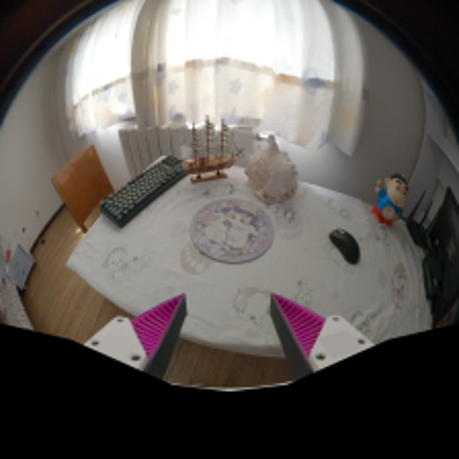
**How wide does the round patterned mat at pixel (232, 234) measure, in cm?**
22.1 cm

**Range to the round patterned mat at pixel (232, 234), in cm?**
Close to 46.8 cm.

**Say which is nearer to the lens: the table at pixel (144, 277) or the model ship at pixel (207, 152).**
The table is closest.

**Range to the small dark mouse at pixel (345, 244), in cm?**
43.3 cm.

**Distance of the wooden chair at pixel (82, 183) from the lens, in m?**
0.725 m.

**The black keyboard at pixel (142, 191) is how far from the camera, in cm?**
The camera is 51.3 cm from the black keyboard at pixel (142, 191).

